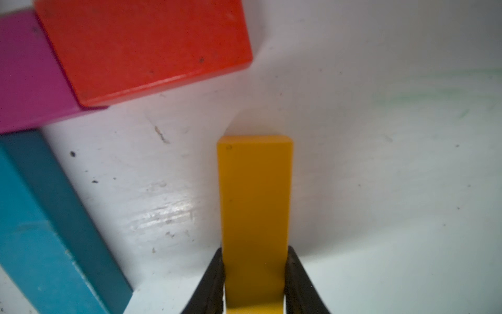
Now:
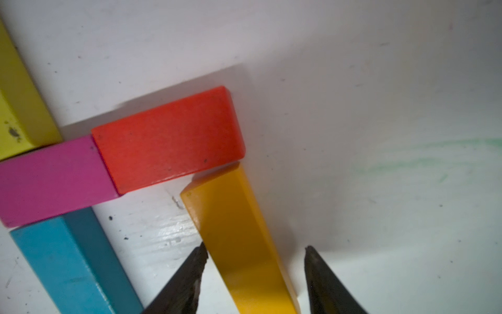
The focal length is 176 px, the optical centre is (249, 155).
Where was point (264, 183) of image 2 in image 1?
[271, 112]
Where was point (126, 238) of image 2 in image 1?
[95, 181]
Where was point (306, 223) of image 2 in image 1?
[314, 164]
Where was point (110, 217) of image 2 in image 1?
[72, 153]
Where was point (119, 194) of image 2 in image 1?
[81, 106]
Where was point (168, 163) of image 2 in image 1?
[150, 62]
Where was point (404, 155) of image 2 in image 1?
[428, 84]
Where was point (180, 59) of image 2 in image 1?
out of view
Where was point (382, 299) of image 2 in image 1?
[386, 250]
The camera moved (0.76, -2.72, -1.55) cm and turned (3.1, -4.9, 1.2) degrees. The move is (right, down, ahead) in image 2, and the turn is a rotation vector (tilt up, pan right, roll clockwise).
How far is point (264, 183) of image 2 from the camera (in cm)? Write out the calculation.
In image 1: (271, 112)
Lens distortion: small
Corrected for the turn = (271, 112) rotated by (-3.1, 4.9, -1.2) degrees = (285, 121)
Disparity in y = 121 - 183 = -62 px
Pixels from centre = 121 - 155 = -34 px
Depth = (focal length * move down - pixels from centre * move ahead) / disparity = (176 * (-2.72) - (-34) * (-1.55)) / (-62) = (-478.72 - 52.7) / (-62) = -531.42 / (-62) = 8.6 cm
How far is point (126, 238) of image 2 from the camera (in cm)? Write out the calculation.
In image 1: (95, 181)
Lens distortion: small, but non-square pixels can throw off triangulation
Depth ≈ 10.1 cm
